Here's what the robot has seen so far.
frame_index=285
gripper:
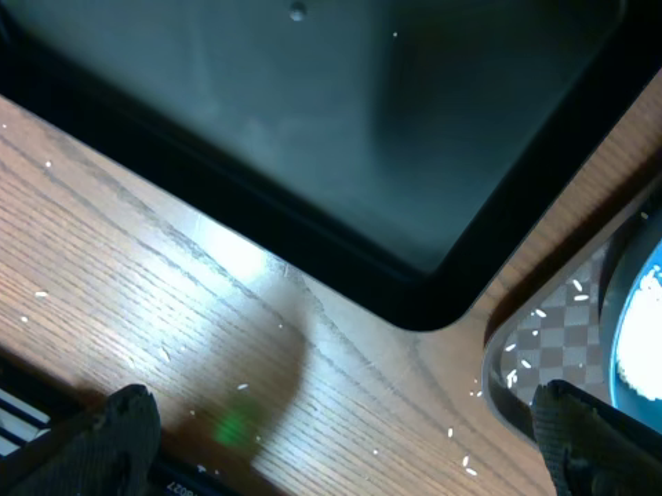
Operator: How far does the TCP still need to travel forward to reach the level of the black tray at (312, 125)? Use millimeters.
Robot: 150
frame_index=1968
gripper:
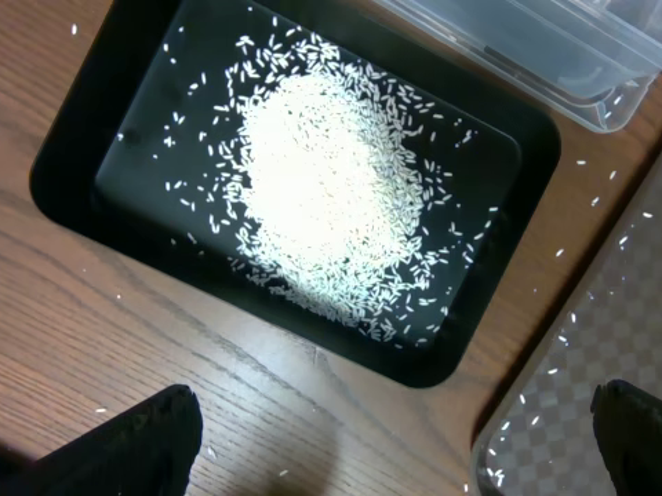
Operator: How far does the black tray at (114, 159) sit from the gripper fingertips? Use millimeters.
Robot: 280
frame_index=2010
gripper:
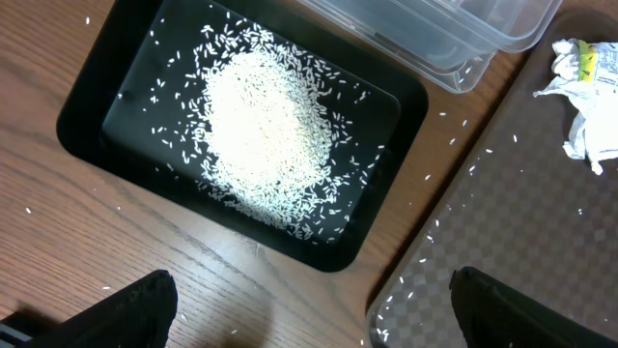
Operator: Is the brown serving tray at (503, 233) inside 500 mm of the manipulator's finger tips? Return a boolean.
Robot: True
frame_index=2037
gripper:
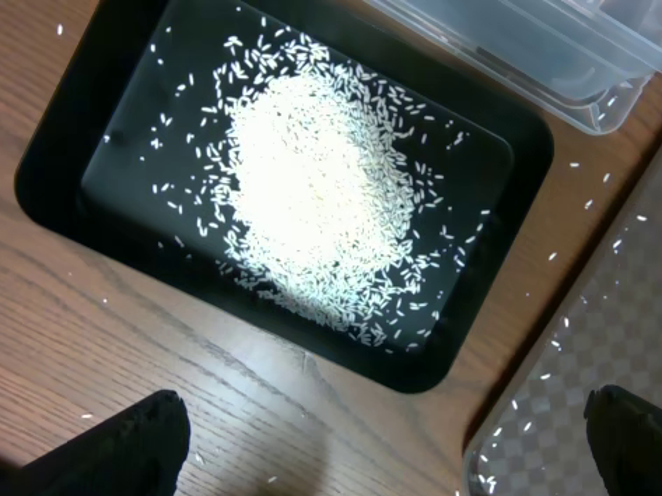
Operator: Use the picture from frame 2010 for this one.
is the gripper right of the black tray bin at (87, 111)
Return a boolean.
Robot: True
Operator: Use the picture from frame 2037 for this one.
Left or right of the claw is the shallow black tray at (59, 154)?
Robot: left
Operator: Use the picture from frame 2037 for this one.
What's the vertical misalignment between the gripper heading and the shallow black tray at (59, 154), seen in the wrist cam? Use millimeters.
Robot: 8 up
